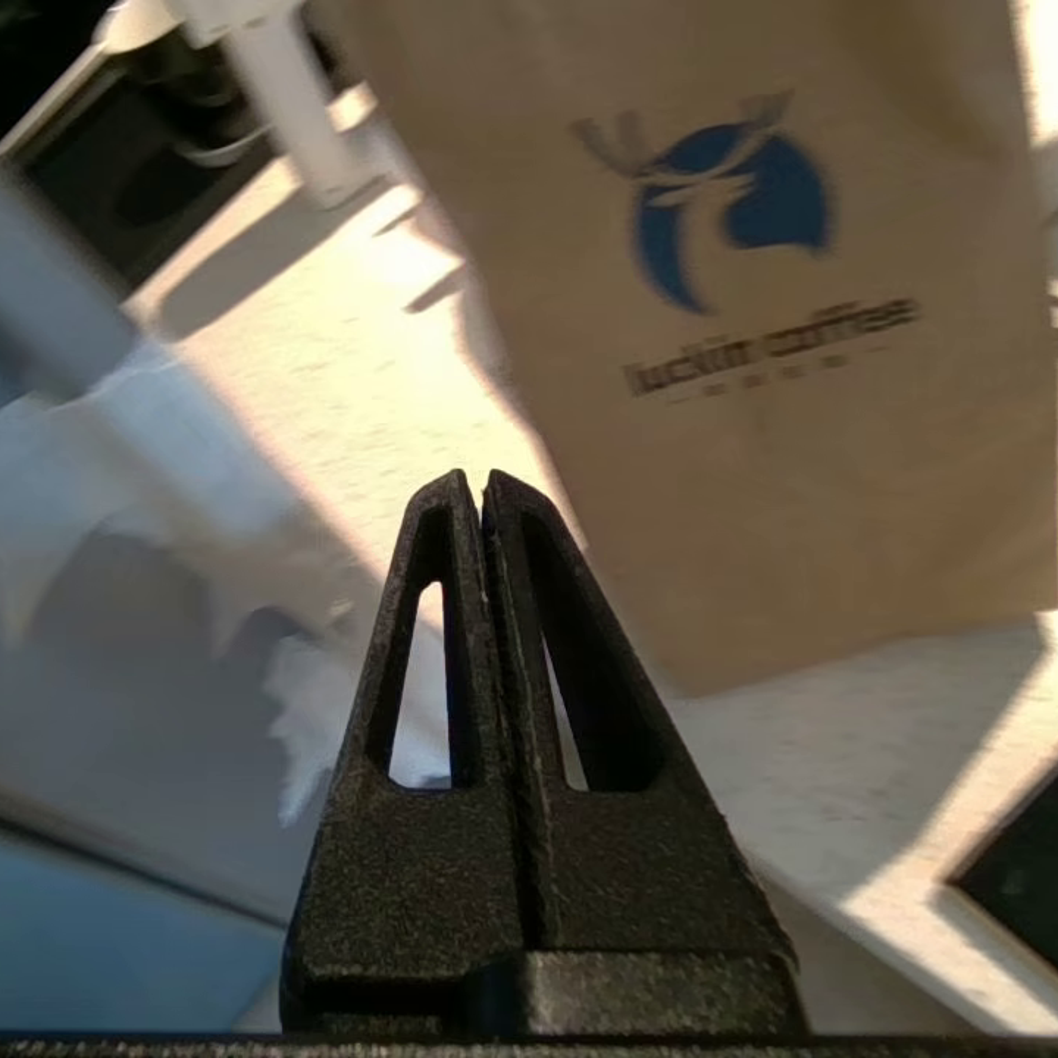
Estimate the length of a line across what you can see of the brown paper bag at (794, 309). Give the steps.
Real size ≈ 12.8 cm
Edges: (508, 349), (1043, 275)
Apparent size = √((1043 - 508)² + (349 - 275)²) = 540 px
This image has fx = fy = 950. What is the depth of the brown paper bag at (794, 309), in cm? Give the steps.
Distance = focal length · real size / apparent size = 950 · 12.8 / 540 = 22.5 cm
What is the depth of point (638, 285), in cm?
23.9
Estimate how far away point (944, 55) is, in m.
0.192
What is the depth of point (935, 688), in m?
0.318
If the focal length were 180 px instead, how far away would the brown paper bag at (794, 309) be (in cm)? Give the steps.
Distance = focal length · real size / apparent size = 180 · 12.8 / 540 = 4.3 cm
